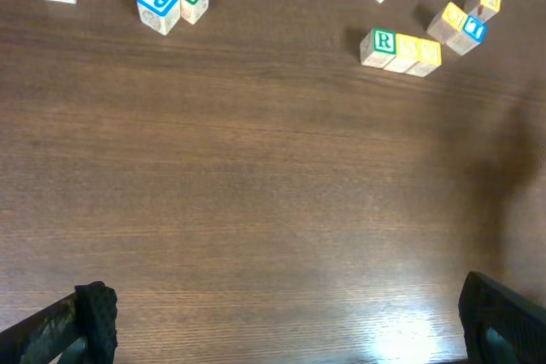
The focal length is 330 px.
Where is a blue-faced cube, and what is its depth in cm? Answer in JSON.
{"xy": [159, 18], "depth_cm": 31.9}
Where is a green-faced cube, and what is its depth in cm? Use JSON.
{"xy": [379, 41], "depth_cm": 37.6}
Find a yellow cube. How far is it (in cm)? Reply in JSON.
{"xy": [429, 64], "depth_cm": 39.4}
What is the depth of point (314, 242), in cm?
34.7
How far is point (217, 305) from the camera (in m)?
0.312
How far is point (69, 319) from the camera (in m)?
0.076
